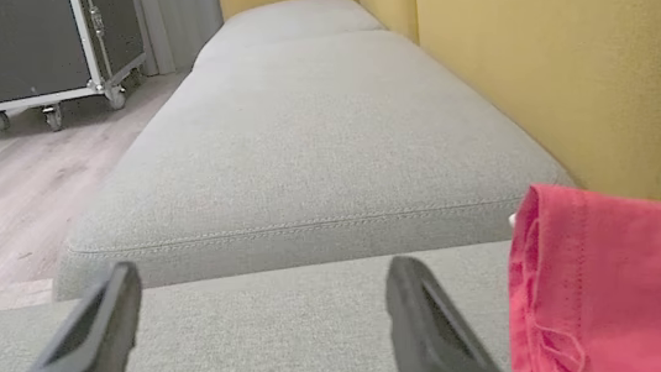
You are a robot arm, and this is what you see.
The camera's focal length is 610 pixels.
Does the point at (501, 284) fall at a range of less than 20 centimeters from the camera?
No

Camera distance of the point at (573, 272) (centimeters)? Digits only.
23.4

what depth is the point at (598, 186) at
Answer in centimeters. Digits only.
64.3

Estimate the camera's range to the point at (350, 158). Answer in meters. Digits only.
0.656

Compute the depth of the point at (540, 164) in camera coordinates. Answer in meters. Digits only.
0.641

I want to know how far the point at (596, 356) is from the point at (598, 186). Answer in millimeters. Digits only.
459

